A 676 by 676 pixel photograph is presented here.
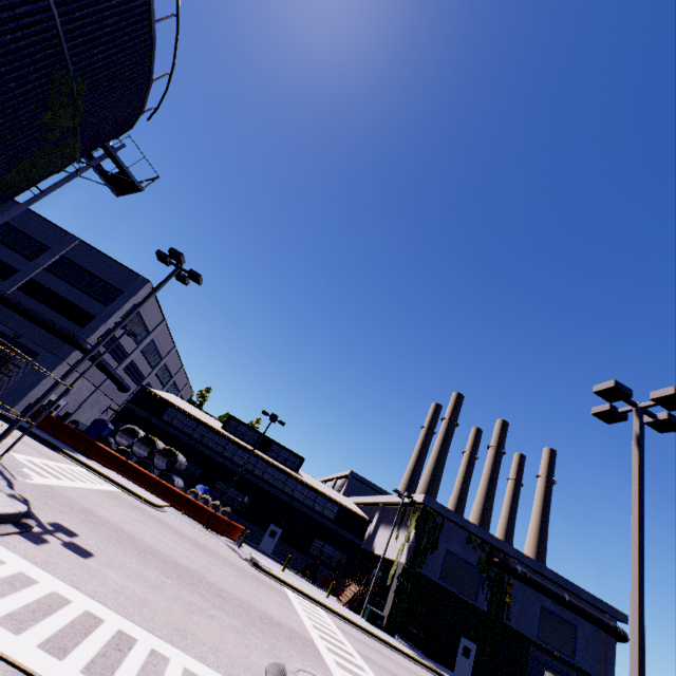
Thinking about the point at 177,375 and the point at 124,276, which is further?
the point at 177,375

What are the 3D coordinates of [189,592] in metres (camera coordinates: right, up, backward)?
(-4.61, -7.90, -10.51)

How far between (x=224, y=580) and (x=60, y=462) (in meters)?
12.4

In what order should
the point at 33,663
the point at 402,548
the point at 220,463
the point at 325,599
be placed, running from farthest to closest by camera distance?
the point at 220,463, the point at 402,548, the point at 325,599, the point at 33,663

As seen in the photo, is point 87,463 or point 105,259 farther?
point 105,259

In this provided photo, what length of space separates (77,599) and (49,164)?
12.1m

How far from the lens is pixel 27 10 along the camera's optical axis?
7.32m

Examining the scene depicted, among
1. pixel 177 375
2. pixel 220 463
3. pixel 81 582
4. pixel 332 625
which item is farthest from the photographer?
pixel 177 375

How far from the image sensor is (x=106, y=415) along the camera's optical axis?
4031cm

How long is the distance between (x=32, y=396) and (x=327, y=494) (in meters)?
29.0

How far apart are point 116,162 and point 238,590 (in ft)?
61.2

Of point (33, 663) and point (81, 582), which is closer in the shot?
point (33, 663)

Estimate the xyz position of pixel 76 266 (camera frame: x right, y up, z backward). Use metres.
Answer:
(-24.80, 6.76, -32.06)

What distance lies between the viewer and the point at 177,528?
20.2m

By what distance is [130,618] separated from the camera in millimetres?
6906

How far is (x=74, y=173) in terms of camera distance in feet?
43.8

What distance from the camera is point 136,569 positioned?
9.76 metres

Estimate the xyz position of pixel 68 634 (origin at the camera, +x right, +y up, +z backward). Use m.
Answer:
(-4.26, -4.67, -5.33)

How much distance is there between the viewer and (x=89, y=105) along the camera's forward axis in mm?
10195

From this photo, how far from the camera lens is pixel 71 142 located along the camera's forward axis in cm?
1068

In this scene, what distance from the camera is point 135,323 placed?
35.5 metres

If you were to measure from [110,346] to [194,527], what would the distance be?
17.1m

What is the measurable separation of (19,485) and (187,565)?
258 inches
